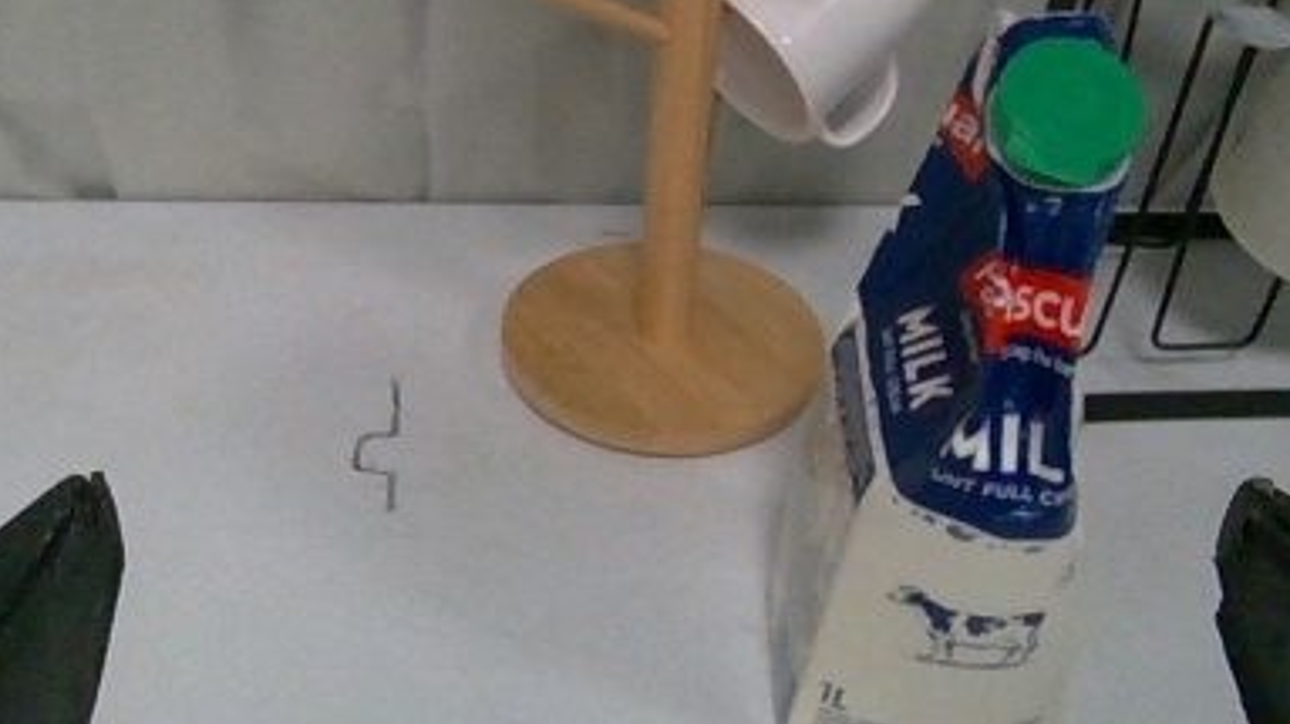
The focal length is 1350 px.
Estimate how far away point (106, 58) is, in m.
0.56
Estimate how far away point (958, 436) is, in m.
0.30
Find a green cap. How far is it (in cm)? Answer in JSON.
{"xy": [1066, 109], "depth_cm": 27.6}
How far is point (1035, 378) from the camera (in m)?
0.29
